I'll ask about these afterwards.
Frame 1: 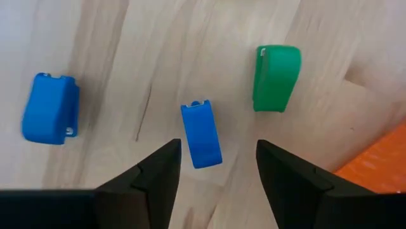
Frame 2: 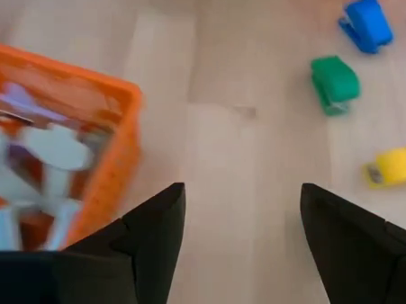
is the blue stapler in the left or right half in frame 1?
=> Left
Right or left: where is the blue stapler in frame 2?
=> Right
